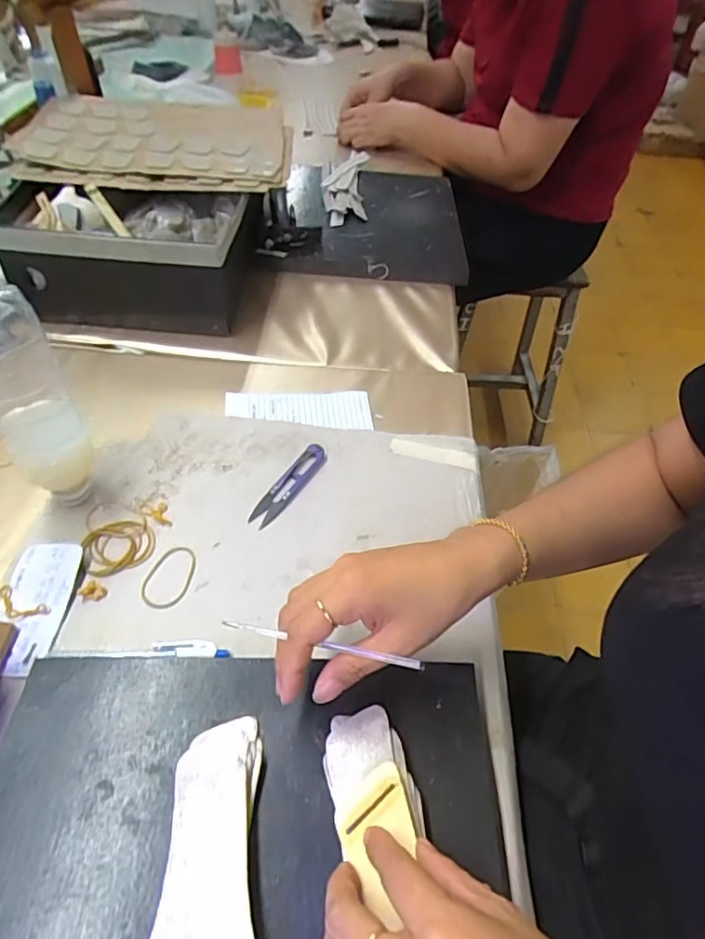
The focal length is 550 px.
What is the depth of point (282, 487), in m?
0.506
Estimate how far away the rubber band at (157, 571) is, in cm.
44.9
